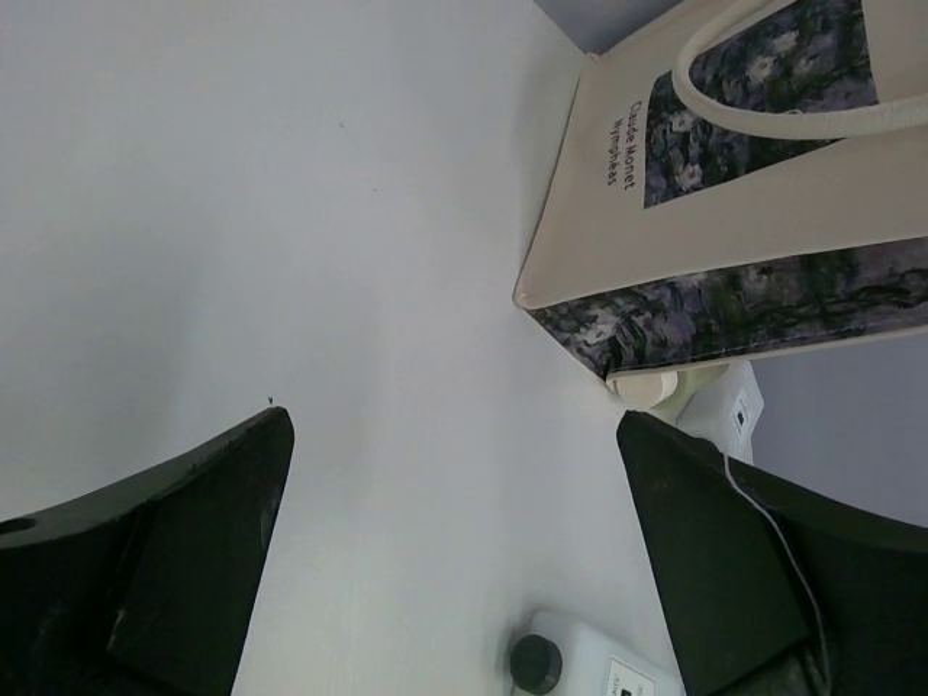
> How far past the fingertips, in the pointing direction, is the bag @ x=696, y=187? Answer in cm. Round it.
28cm
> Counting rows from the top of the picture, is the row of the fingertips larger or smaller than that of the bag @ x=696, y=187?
Larger
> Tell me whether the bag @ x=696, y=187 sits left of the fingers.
No
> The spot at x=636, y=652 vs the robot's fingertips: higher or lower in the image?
Lower
